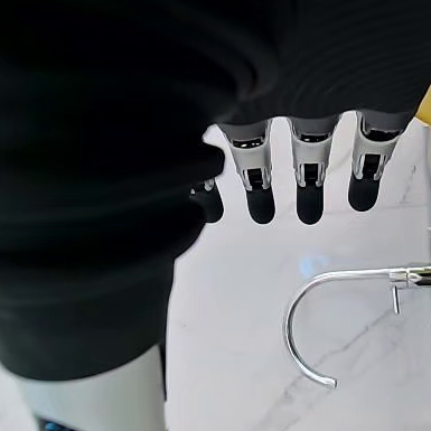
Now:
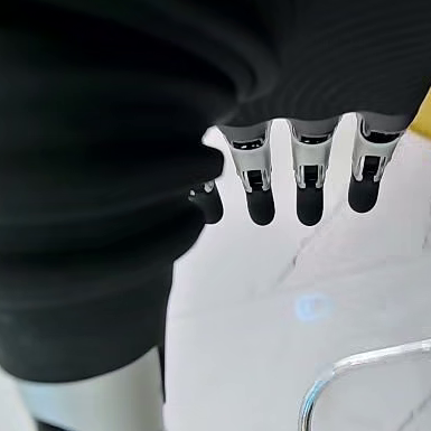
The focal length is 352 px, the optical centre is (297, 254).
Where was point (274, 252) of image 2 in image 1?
[284, 184]
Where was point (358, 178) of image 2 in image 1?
on the gripper
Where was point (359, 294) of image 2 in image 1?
[344, 230]
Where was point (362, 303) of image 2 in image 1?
[345, 237]
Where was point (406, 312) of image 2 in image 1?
[377, 249]
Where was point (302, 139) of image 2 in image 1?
on the gripper
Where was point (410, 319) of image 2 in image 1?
[379, 255]
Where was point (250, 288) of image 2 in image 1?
hidden
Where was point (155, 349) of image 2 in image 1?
on the gripper
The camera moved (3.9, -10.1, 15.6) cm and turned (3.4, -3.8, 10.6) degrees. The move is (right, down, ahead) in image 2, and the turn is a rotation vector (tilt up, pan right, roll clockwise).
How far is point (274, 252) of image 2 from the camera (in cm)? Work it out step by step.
In image 1: (284, 184)
Lens distortion: small
Corrected for the turn = (284, 184) rotated by (-3.4, 3.8, -10.6) degrees = (297, 207)
Parallax in y = 207 - 252 = -45 px
Pixels from centre = 207 - 254 = -47 px
Depth = (focal length · move down - pixels from centre · move ahead) / parallax = (352 · (-10.1) - (-47) · 15.6) / (-45) = (-3555.2 - (-733.2)) / (-45) = -2822 / (-45) = 62.7 cm
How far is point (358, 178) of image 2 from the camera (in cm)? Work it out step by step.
In image 1: it moves with the camera, so can't triangulate
Depth by eye ≈ 16.8 cm
